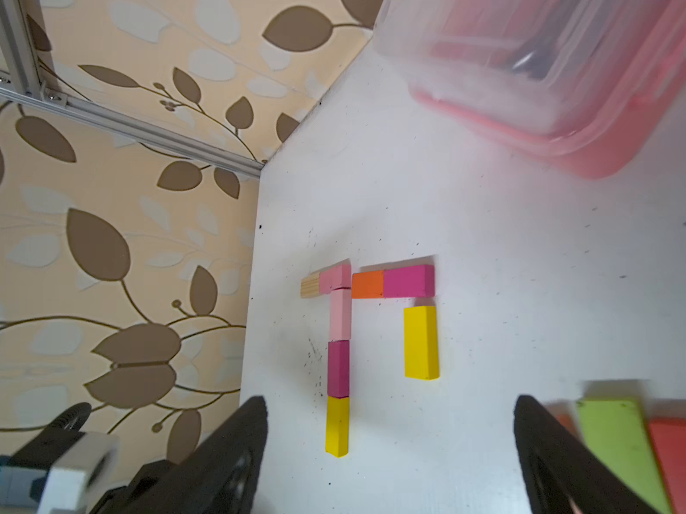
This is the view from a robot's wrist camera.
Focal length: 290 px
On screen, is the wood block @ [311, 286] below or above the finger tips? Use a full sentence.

In the image, the wood block @ [311, 286] is above the finger tips.

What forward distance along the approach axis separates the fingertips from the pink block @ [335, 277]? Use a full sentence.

Only counting the approach direction, the pink block @ [335, 277] is forward of the fingertip plane by 27.2cm.

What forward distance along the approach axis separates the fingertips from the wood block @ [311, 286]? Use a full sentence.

Only counting the approach direction, the wood block @ [311, 286] is forward of the fingertip plane by 30.9cm.

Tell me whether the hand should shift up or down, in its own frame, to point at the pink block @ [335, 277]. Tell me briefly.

Shift down.

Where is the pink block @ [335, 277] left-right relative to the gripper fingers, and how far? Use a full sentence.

For the fingers to line up with the pink block @ [335, 277], the hand should shift 7.2cm to the left.

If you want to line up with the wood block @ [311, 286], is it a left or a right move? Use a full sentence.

From the hand's current position, the wood block @ [311, 286] is to the left.

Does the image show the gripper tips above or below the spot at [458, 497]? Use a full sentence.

In the image, the gripper tips are above the spot at [458, 497].

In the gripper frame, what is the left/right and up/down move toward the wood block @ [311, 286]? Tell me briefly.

Move the gripper 11.7cm to the left and 15.7cm down.

